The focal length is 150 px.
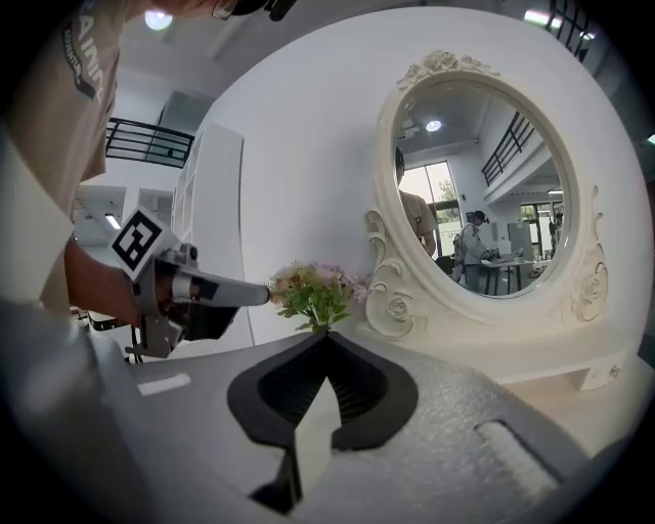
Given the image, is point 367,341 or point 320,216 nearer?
point 367,341

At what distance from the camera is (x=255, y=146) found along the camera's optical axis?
68.3cm

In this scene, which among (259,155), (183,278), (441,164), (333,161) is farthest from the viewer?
(259,155)

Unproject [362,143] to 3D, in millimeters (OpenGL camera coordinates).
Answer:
(104, 335, -382)

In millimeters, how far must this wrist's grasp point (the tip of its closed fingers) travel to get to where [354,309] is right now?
319

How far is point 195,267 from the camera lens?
17.3 centimetres

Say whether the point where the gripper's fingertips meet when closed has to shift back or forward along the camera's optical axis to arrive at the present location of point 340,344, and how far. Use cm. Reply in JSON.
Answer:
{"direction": "back", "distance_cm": 2.0}

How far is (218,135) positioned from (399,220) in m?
1.035

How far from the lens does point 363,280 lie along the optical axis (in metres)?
0.393

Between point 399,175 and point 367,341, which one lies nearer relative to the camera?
point 399,175

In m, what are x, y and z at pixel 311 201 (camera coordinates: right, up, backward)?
(-0.051, 0.193, -0.495)

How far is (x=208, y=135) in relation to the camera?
1.889 ft

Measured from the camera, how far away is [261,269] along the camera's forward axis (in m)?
0.667

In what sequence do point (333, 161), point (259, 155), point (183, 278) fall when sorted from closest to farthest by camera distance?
1. point (183, 278)
2. point (333, 161)
3. point (259, 155)

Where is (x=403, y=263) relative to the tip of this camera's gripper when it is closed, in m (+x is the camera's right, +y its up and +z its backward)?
(0.171, 0.044, -0.205)

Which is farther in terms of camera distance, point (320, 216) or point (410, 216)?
point (320, 216)

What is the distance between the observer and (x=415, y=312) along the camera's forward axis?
303 millimetres

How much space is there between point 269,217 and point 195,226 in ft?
1.163

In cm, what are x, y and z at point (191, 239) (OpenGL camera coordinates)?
(-59.4, 8.5, -55.3)

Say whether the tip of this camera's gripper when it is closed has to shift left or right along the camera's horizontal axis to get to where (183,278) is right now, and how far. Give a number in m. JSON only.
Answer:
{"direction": "left", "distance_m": 0.141}

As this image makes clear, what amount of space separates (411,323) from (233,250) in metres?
0.820

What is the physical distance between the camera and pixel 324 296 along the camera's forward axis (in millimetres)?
357

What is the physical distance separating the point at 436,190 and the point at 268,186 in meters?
0.620

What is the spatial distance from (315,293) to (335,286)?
0.048 m

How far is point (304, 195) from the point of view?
509 millimetres

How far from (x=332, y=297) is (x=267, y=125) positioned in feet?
2.915

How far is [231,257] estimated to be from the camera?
0.721 m
